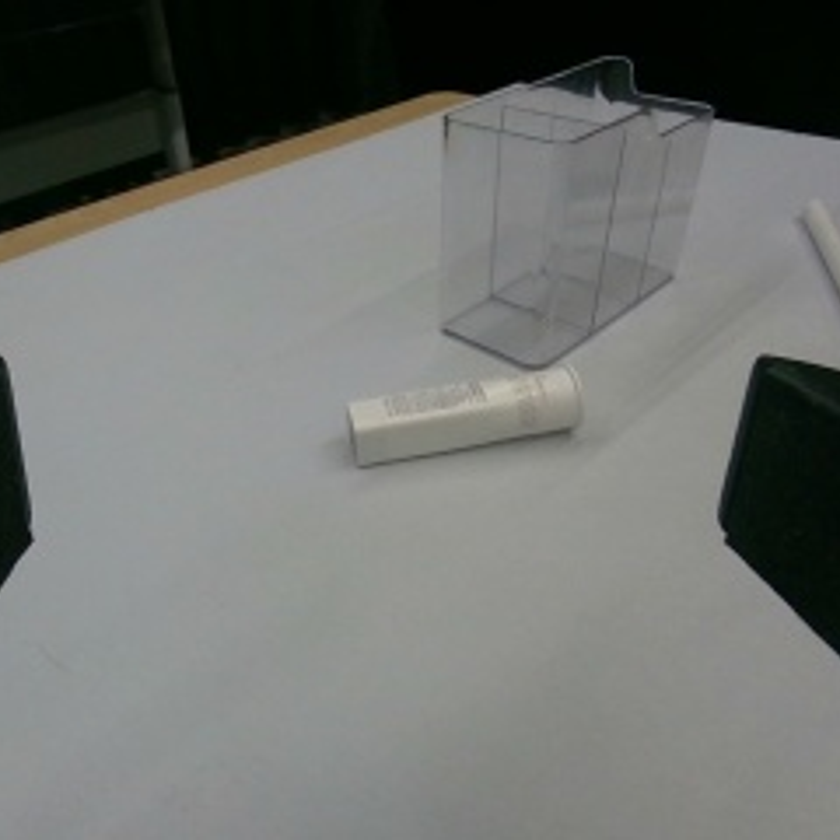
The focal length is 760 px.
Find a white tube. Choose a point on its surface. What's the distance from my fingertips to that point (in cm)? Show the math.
Where the fingertips would meet: pixel (355, 387), depth: about 10.8 cm
White tube: pixel (411, 425), depth: about 28.7 cm
Ahead = object depth - fingertip depth = 28.7 - 10.8 = 17.9 cm
Right of the fingertips: about 2.9 cm
Down from the fingertips: about 0.6 cm
Distance = sqrt(ahead^2 + right^2 + down^2) = sqrt(17.9^2 + 2.9^2 + 0.6^2) = 18.1 cm
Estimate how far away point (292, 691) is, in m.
0.22
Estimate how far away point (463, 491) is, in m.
0.28
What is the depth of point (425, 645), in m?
0.23
